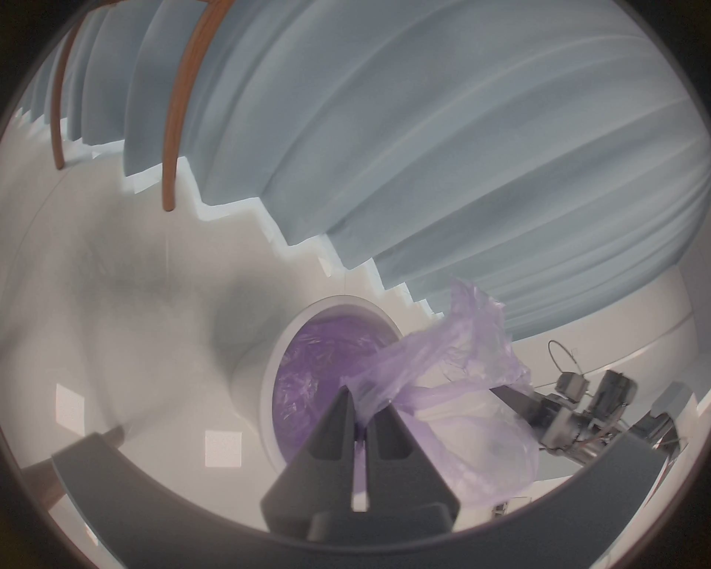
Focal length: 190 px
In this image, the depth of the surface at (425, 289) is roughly 75.4 cm.
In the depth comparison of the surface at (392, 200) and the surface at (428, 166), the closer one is the surface at (428, 166).
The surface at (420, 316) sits 85.6 cm from the camera.
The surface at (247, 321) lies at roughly 34.9 cm from the camera.
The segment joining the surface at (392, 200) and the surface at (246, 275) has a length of 36.0 cm.
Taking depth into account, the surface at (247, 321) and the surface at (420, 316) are 72.7 cm apart.
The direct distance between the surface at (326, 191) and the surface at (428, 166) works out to 21.0 cm.
